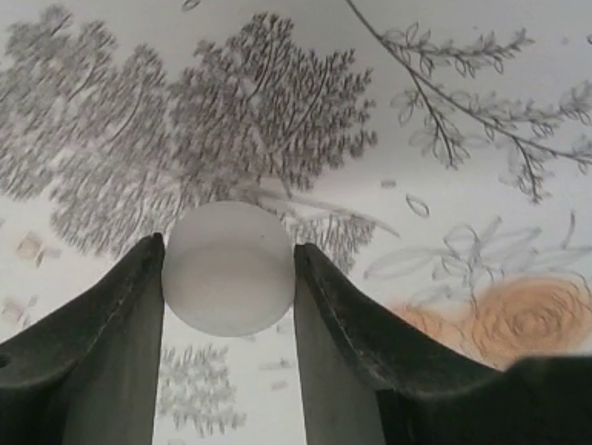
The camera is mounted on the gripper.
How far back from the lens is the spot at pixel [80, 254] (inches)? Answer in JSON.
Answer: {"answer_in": 6.9}
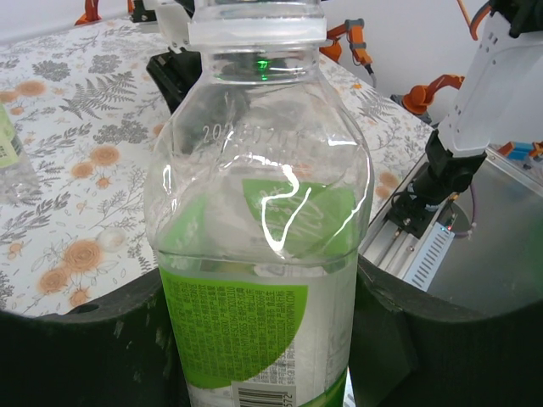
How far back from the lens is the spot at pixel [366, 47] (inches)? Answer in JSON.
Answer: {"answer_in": 33.9}
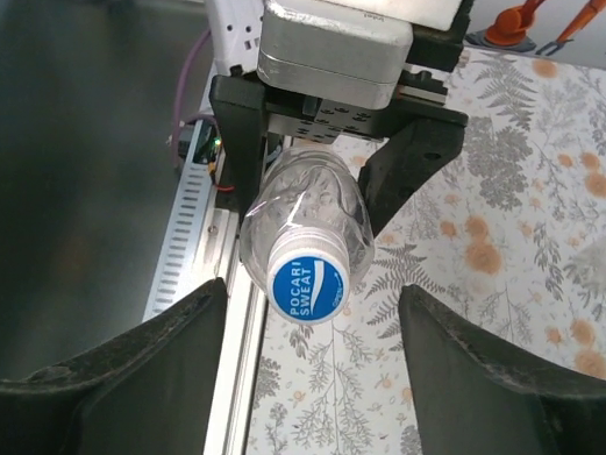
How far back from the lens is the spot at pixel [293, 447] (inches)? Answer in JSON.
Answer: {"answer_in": 18.0}
